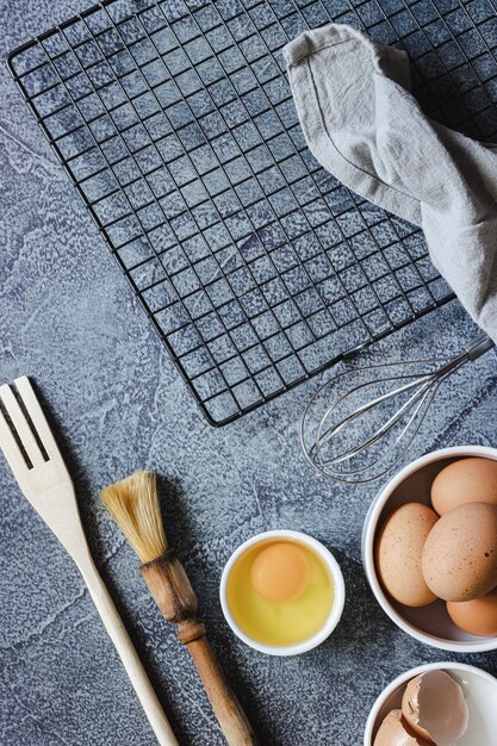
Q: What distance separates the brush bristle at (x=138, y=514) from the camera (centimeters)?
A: About 81.3 cm.
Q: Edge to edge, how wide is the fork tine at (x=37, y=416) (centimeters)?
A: About 0.8 cm.
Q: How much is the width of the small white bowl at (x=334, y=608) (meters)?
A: About 0.070 m.
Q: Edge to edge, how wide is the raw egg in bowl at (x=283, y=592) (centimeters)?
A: About 7.0 cm.
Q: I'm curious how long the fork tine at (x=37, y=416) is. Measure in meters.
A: About 0.053 m.
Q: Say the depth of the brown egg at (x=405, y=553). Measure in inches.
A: About 29.8 in.
